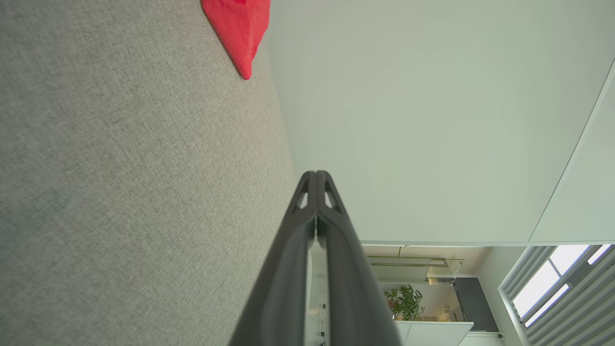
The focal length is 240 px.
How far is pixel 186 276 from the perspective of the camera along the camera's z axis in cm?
17.7

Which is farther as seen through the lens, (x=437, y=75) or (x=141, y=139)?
(x=437, y=75)

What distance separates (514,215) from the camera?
0.805 meters

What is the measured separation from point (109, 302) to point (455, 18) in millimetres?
767

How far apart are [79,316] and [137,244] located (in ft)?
0.142

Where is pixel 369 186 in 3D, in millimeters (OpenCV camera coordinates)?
(220, 82, 843)

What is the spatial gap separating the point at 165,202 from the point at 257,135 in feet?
0.493

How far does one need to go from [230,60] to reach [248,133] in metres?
0.077

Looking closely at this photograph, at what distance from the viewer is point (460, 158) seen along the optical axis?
734mm

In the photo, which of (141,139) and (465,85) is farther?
(465,85)

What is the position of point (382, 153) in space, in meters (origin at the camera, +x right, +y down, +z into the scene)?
(0.246, -0.032, 0.771)

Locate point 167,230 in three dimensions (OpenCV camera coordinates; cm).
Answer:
(-9.8, 4.7, 16.0)

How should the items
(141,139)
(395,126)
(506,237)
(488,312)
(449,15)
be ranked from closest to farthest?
(141,139) → (449,15) → (395,126) → (506,237) → (488,312)

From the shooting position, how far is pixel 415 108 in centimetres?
68.1

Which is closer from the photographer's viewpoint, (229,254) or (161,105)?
(161,105)

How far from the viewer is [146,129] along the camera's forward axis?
144 mm

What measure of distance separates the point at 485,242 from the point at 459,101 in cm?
60.8

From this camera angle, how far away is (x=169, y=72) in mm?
160

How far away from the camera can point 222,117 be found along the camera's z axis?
0.219m

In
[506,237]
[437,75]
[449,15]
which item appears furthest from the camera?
[506,237]

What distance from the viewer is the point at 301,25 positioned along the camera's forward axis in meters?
0.616

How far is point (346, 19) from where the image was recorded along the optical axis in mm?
593

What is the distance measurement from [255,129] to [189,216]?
0.452ft
